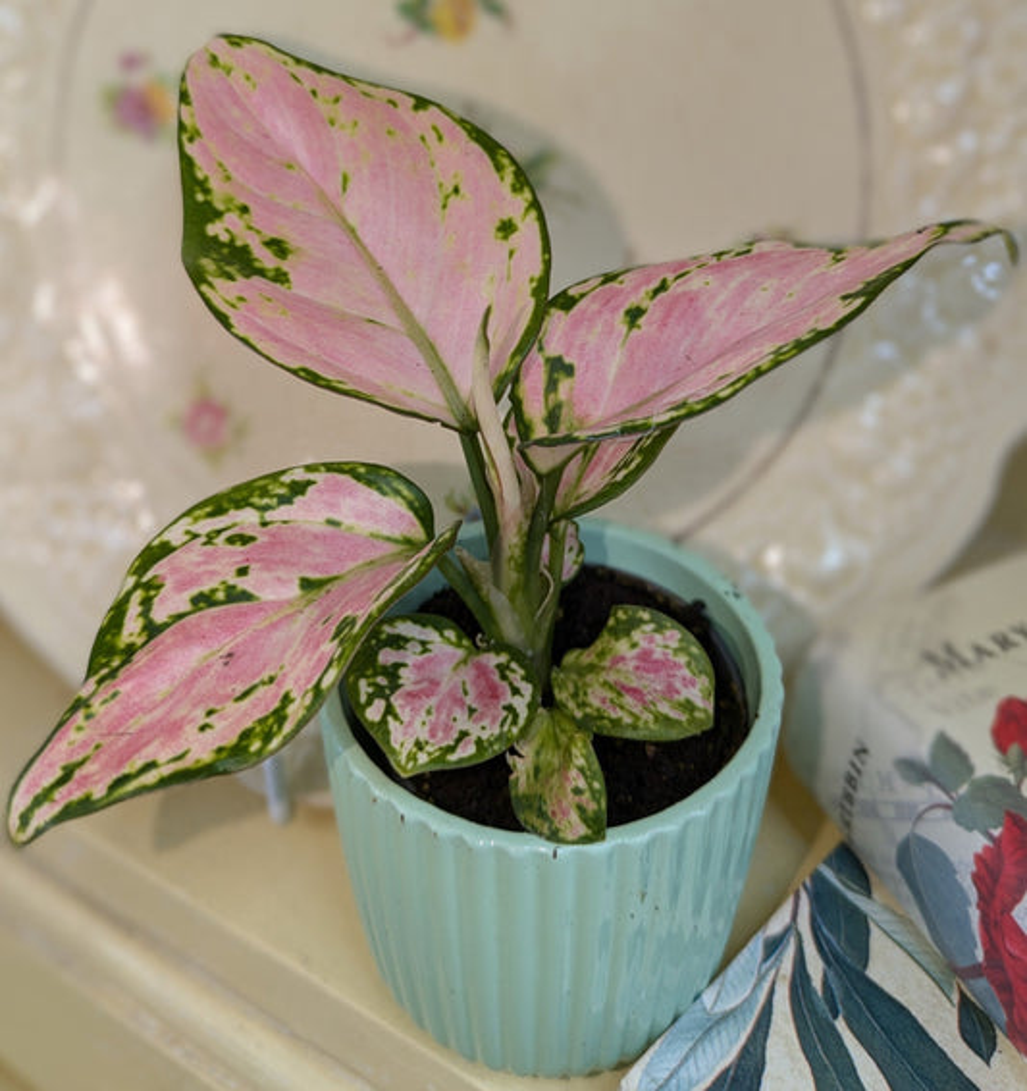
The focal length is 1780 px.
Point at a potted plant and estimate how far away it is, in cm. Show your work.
Pixel: (340, 546)
Edges: (386, 91), (540, 1070)
Span in pixels = sqrt((540 - 386)^2 + (1070 - 91)^2) = 991 px
Real span ≈ 26.2 cm
Distance = focal length * real span / span in pixels = 1780 * 26.2 / 991 = 47.1 cm
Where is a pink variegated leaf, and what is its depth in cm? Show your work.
Pixel: (694, 334)
Edges: (517, 403), (987, 226)
Span in pixels = sqrt((987 - 517)^2 + (403 - 226)^2) = 502 px
Real span ≈ 13.0 cm
Distance = focal length * real span / span in pixels = 1780 * 13.0 / 502 = 46.1 cm
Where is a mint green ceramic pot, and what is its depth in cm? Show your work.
Pixel: (561, 906)
Edges: (422, 1026), (773, 652)
Span in pixels = sqrt((773 - 422)^2 + (1026 - 652)^2) = 513 px
Real span ≈ 14.5 cm
Distance = focal length * real span / span in pixels = 1780 * 14.5 / 513 = 50.3 cm
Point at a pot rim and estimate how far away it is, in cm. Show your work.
Pixel: (636, 827)
Edges: (401, 812), (775, 654)
Span in pixels = sqrt((775 - 401)^2 + (812 - 654)^2) = 406 px
Real span ≈ 11.2 cm
Distance = focal length * real span / span in pixels = 1780 * 11.2 / 406 = 49.1 cm
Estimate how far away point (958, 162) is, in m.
0.68
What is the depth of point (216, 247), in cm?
45.5
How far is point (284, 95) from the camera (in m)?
0.46
